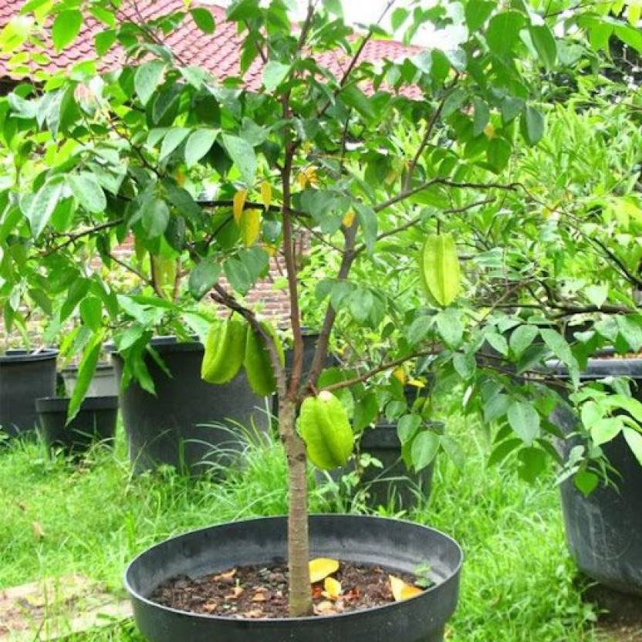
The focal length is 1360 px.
- the green leaf located at [85, 376] distance from the rim of black pot located at [306, 617]: 0.55 meters
- distance camera to the rim of black pot located at [306, 617]: 2.00 meters
- farther of the large black planter located at [187, 413] and the point at [197, 95]: The large black planter located at [187, 413]
- camera range to the tree trunk located at [295, 514]: 2.16 meters
- range the large black planter located at [187, 413] to the tree trunk located at [295, 514]: 1.97 meters
- more remote of the point at [365, 412] and the point at [549, 537]: The point at [549, 537]
- real distance the point at [549, 537] to the point at [185, 543]: 1.16 meters
- depth to the green leaf located at [85, 376]: 2.23 meters
